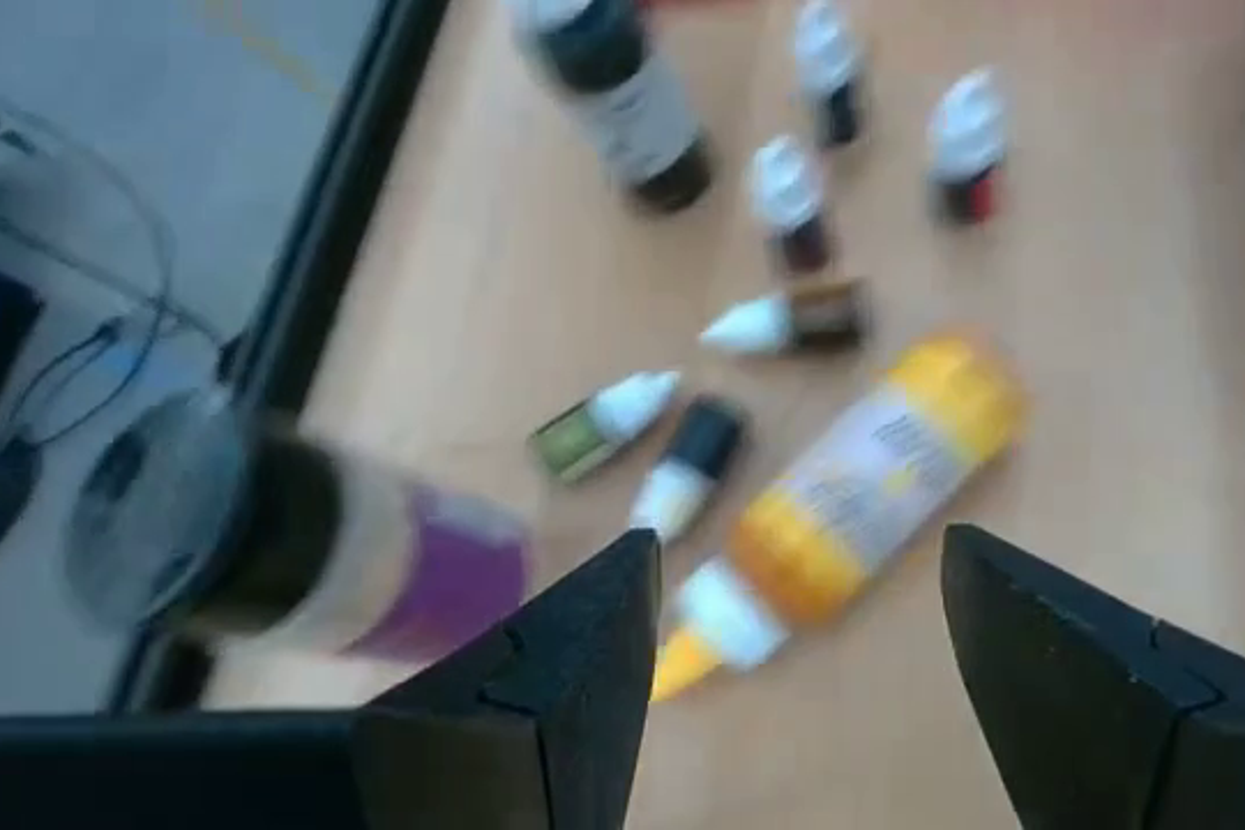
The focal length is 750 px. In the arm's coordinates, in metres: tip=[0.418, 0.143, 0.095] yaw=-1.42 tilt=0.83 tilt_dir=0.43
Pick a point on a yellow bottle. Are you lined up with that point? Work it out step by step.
Yellow bottle: at (872, 499)
Going straight down, the gripper lands at: (874, 648)
Offset right in the image ≈ 0.005 m
Offset up in the image ≈ 0.030 m
Image right, in the arm's axes = (cos(yaw), sin(yaw)) = (cos(-1.42), sin(-1.42)) = (0.150, -0.989)
Image up, in the arm's axes = (-sin(yaw), cos(yaw)) = (0.989, 0.150)
Move = offset right × image right + offset up × image up = 0.005 × (0.150, -0.989) + 0.030 × (0.989, 0.150) = (0.030, 0.000) m
New position = tip + move = (0.418, 0.143) + (0.030, 0.000) = (0.448, 0.143) m
Distance to move = √(0.030² + 0.000²) = 0.030 m
Lined up (within 0.02 m)? 0.030 ≥ 0.02, so no
